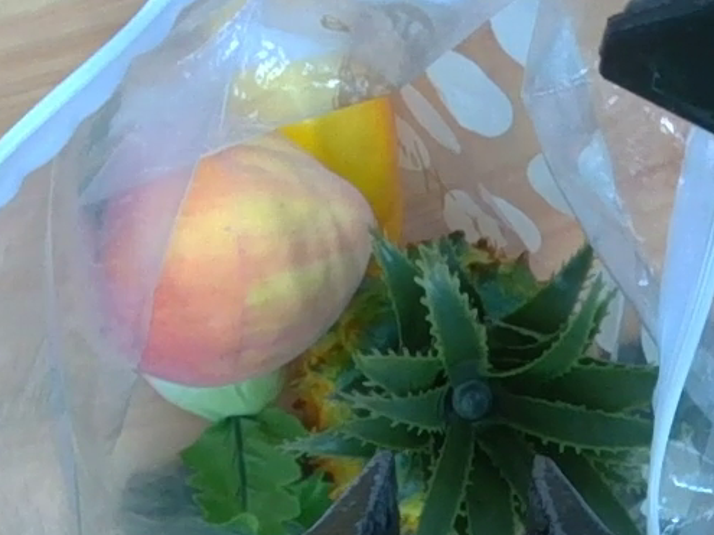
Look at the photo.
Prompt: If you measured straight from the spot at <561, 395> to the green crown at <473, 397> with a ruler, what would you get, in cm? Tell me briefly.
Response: 2.0 centimeters or so.

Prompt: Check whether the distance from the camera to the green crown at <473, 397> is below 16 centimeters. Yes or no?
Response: no

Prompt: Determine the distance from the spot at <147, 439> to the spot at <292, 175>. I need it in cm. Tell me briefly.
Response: Roughly 14.7 centimeters.

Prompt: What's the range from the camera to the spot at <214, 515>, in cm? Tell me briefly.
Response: Roughly 29.4 centimeters.

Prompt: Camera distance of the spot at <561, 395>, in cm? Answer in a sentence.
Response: The camera is 21.0 centimeters from the spot at <561, 395>.

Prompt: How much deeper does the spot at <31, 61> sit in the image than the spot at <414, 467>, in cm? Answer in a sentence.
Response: The spot at <31, 61> is farther by 14.1 centimeters.

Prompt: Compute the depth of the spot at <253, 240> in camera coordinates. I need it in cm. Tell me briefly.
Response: About 22.9 centimeters from the camera.

